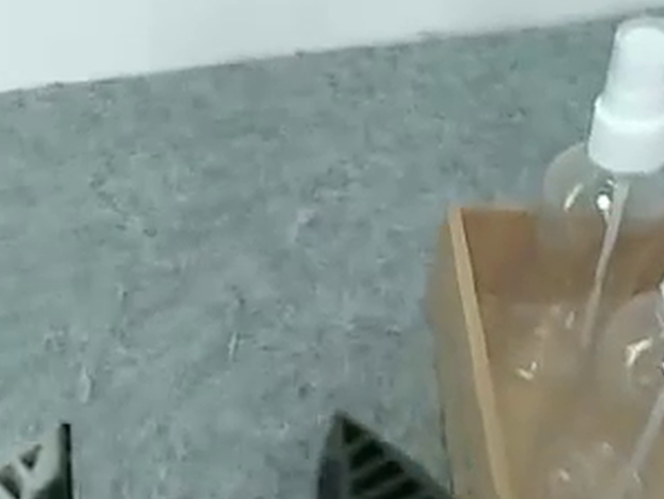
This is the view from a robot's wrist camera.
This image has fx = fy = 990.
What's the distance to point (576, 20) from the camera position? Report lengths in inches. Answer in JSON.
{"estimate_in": 21.6}
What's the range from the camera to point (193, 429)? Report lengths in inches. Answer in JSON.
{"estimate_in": 14.3}
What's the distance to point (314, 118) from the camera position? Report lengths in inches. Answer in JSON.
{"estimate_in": 19.1}
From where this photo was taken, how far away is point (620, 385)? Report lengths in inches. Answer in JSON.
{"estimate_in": 11.7}
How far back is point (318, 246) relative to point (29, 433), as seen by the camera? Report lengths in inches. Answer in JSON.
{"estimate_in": 2.9}
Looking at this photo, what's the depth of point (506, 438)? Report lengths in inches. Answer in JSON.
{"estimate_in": 14.7}
